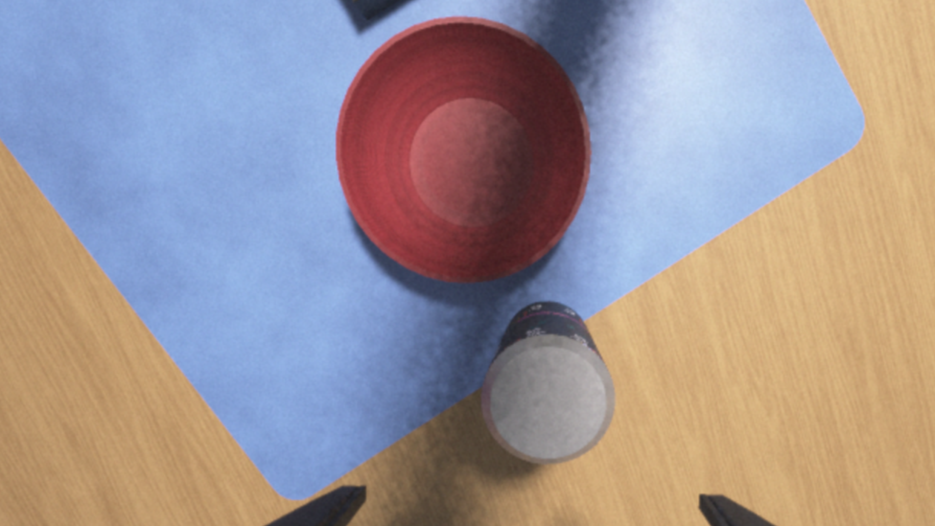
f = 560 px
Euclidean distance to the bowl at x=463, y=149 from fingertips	23.4 centimeters.
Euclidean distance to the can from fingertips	6.7 centimeters.
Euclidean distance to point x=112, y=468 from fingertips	35.3 centimeters.
